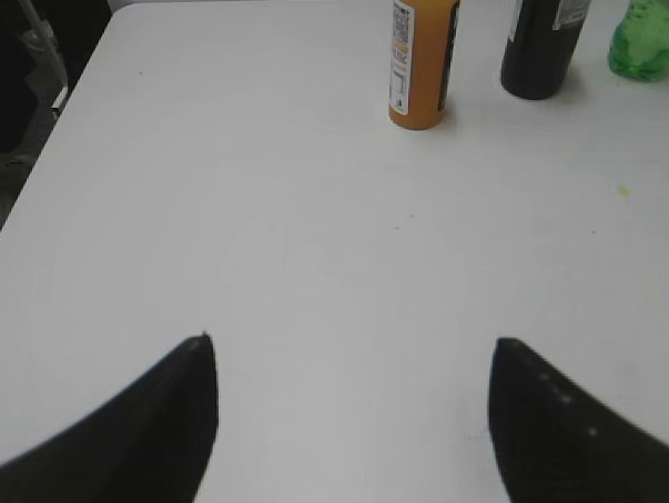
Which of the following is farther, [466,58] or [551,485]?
[466,58]

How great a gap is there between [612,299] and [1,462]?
1.310 feet

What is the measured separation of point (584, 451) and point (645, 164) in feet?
1.478

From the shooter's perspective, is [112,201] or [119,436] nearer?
[119,436]

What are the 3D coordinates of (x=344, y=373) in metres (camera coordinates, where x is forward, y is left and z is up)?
(0.353, -0.006, -0.078)

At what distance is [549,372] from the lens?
0.329ft

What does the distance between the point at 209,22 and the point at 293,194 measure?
29.0 cm

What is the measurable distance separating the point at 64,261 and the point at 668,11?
54.5 cm

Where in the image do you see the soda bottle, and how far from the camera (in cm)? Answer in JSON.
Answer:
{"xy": [650, 32], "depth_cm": 49.0}

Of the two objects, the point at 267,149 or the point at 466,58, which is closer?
the point at 267,149

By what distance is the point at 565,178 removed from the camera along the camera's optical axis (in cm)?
45.0

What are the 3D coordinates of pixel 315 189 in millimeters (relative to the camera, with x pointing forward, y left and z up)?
(452, 16, 52)

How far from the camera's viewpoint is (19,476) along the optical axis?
0.232 ft

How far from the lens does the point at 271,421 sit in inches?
13.23

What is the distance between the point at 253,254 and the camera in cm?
41.3

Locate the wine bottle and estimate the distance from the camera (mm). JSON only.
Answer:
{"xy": [544, 39], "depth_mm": 462}

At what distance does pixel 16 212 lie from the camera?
17.61 inches

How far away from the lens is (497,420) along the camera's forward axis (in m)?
0.114

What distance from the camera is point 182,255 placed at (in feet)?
1.360
